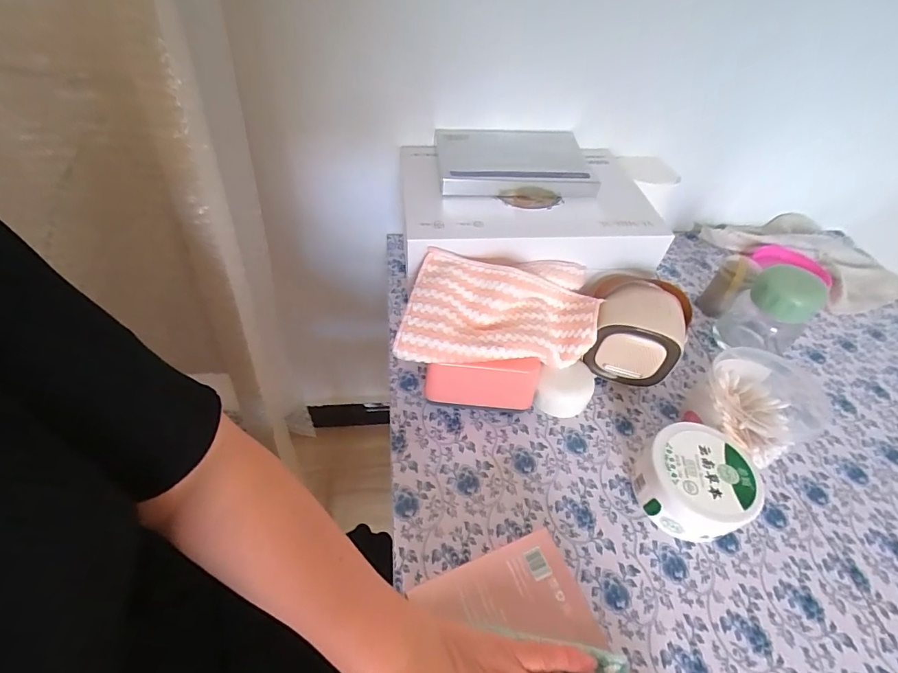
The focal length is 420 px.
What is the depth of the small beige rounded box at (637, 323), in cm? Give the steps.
Endpoints: (637, 278), (637, 387)
True size: about 12.2 cm
Size in the image = 387 - 278 = 109 px
Distance from the camera = focal length * true size / size in the image = 420 * 12.2 / 109 = 47.0 cm
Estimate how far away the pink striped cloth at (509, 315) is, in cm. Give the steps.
Endpoints: (405, 306), (597, 326)
True size: about 19.7 cm
Size in the image = sqrt((597 - 405)^2 + (326 - 306)^2) = 193 px
Distance from the camera = focal length * true size / size in the image = 420 * 19.7 / 193 = 42.9 cm
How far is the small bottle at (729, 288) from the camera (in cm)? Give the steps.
Endpoints: (750, 258), (701, 311)
True size: about 9.7 cm
Size in the image = sqrt((750 - 701)^2 + (311 - 258)^2) = 72 px
Distance from the camera = focal length * true size / size in the image = 420 * 9.7 / 72 = 56.6 cm
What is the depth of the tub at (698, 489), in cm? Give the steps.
Endpoints: (633, 485), (763, 485)
True size: about 12.1 cm
Size in the image = 763 - 633 = 130 px
Distance from the camera = focal length * true size / size in the image = 420 * 12.1 / 130 = 39.1 cm
